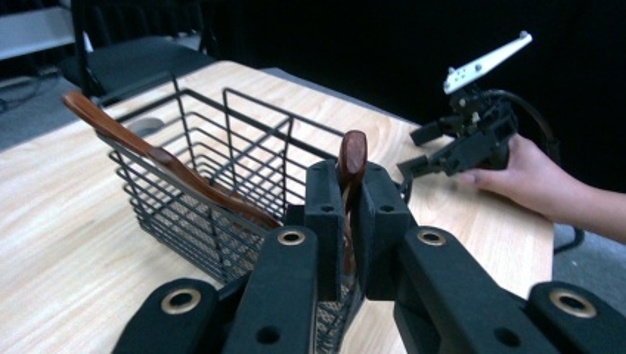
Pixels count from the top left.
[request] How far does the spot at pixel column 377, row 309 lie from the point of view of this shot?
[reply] 0.274 m
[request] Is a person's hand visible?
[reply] Yes, a hand is visible on the right.
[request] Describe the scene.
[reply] A black gripper holds a brown wooden utensil at a black wire basket on a light wood table. Another long brown utensil rests in the basket. On the right, a person's hand is next to another dark gripper device with a white piece on it.
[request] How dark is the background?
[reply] Mostly very dark, nearly black
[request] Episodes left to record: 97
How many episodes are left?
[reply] 97 episodes
